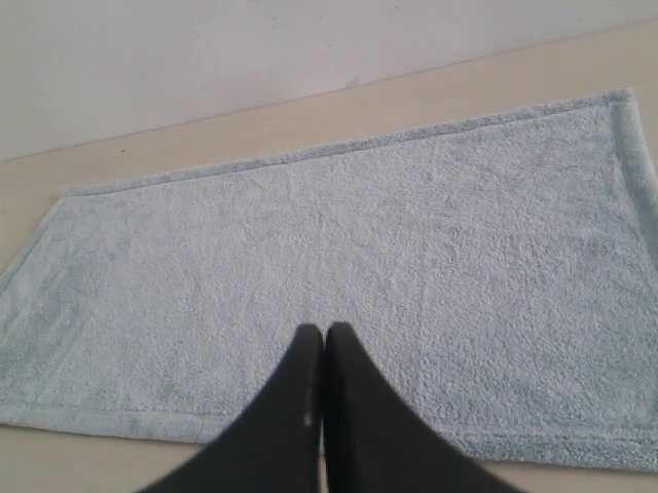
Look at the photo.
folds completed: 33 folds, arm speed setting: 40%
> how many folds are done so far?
33 folds
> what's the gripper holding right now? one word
Nothing
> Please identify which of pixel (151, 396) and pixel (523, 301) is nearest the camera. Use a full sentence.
Comparing pixel (151, 396) with pixel (523, 301), the nearer to the camera is pixel (523, 301).
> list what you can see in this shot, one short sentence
I can see a light grey towel laid flat on a tan surface, a plain pale background behind it, and black gripper fingers.
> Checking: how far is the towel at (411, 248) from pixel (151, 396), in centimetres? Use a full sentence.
The towel at (411, 248) and pixel (151, 396) are 27 centimetres apart.
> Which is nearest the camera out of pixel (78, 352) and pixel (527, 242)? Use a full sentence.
Between pixel (78, 352) and pixel (527, 242), the one closer to the camera is pixel (527, 242).
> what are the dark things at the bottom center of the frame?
Those look like the gripper's two black fingers.
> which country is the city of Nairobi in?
Kenya
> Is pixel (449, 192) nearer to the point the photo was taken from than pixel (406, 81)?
yes
